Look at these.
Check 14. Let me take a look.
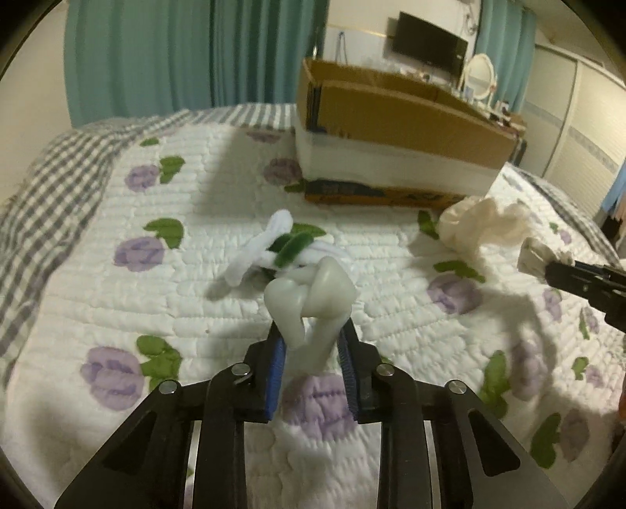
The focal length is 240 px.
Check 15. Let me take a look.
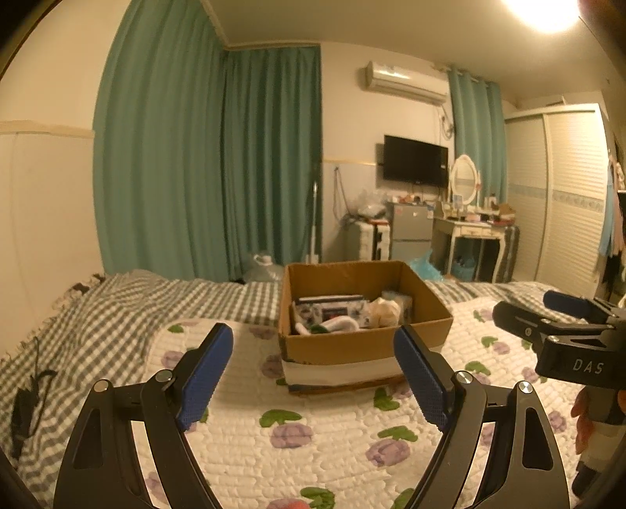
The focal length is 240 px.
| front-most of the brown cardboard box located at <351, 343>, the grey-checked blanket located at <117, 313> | the brown cardboard box |
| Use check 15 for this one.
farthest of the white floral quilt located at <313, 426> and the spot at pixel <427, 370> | the white floral quilt located at <313, 426> |
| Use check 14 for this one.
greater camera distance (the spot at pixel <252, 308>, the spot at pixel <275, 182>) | the spot at pixel <275, 182> |
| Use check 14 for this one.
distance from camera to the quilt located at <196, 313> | 12 centimetres |
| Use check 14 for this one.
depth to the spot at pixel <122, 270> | 12 centimetres |
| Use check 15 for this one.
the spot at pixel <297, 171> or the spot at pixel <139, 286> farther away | the spot at pixel <297, 171> |
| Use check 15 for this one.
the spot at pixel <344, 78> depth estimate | 156 centimetres |
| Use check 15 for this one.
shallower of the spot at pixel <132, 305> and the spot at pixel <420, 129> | the spot at pixel <132, 305> |
